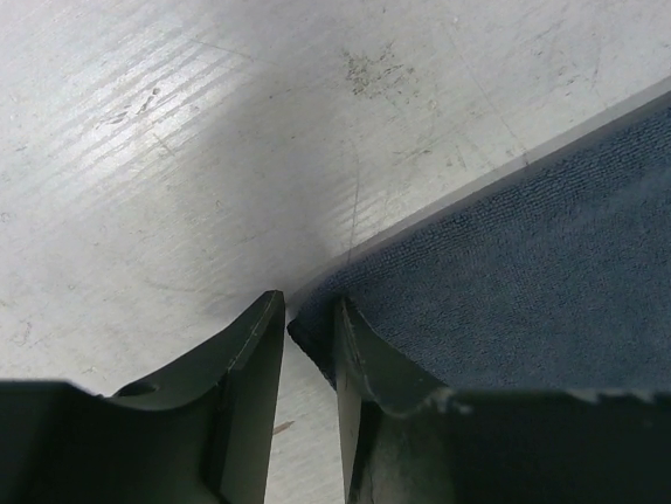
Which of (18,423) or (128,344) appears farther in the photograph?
(128,344)

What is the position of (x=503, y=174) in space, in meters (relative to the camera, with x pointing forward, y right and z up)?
(0.146, 0.053, 0.024)

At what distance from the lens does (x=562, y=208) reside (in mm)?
152

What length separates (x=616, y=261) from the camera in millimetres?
163

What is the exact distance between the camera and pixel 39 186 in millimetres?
127

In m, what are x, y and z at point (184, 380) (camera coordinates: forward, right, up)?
(0.078, -0.026, -0.022)

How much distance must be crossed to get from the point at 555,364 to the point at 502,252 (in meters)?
0.057

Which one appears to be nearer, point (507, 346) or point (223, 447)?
point (223, 447)

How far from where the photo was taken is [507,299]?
0.536ft

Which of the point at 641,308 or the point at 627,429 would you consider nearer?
the point at 627,429

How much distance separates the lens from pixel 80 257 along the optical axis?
0.137 metres

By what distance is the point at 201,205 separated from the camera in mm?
136

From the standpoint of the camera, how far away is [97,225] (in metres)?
0.134

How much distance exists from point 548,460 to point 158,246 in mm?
129

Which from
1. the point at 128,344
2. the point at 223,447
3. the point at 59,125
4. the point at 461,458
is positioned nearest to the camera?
the point at 461,458

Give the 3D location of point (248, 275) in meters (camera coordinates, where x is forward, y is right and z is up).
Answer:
(0.147, -0.028, -0.008)

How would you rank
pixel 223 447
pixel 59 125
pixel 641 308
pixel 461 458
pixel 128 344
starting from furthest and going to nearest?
pixel 641 308 → pixel 128 344 → pixel 59 125 → pixel 223 447 → pixel 461 458

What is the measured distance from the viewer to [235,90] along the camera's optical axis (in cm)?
12.5

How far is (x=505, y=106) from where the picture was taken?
137mm

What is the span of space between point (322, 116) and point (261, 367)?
7.2 centimetres

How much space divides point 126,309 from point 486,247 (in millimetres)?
120

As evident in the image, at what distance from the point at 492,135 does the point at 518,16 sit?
0.106 feet

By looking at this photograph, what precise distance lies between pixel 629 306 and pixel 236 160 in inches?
5.89
